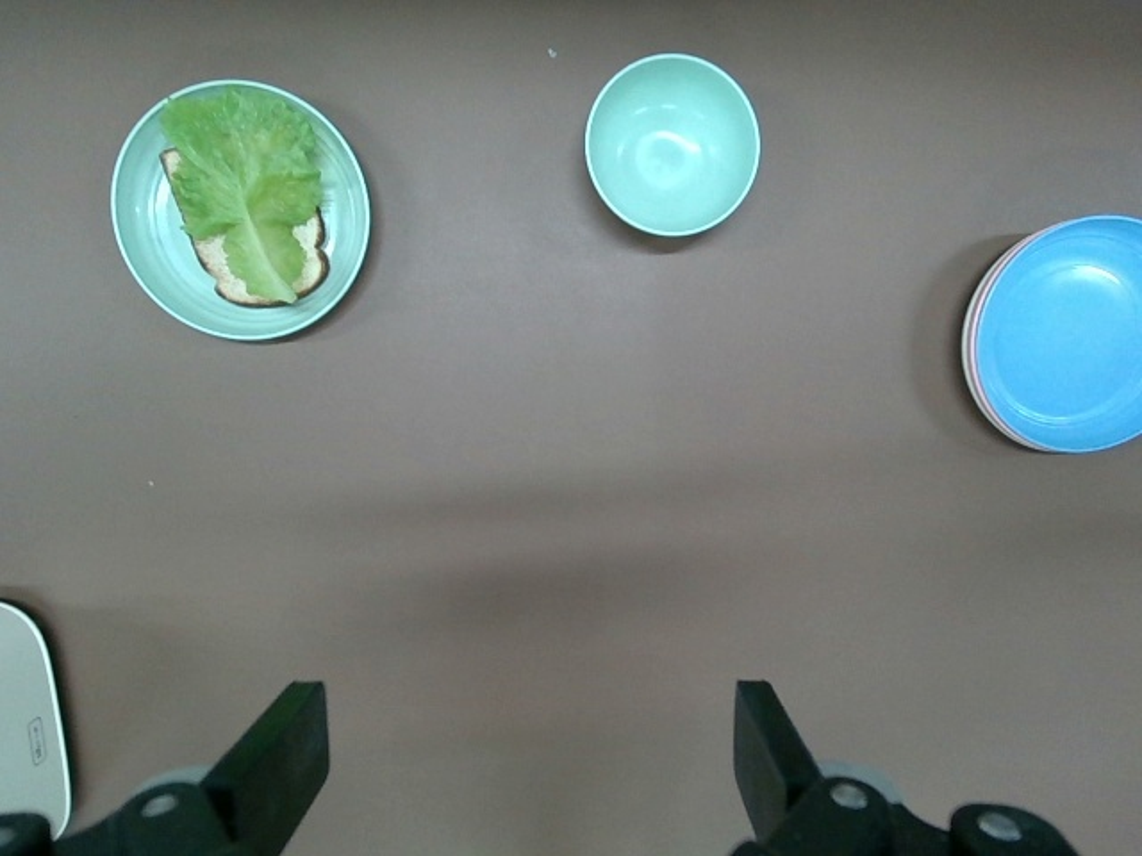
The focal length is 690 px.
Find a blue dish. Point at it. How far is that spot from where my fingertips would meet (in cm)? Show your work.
Where the fingertips would meet: at (533, 696), depth ~ 16.4 cm
Blue dish: at (1071, 332), depth ~ 60.5 cm
Ahead = object depth - fingertip depth = 60.5 - 16.4 = 44.1 cm
Right of the fingertips ~ 44.8 cm
Down from the fingertips ~ -15.3 cm
Total distance = sqrt(ahead**2 + right**2 + down**2) = sqrt(44.1**2 + 44.8**2 + (-15.3)**2) = 64.7 cm
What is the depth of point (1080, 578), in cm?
64.3
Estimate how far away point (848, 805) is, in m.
0.101
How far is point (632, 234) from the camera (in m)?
0.583
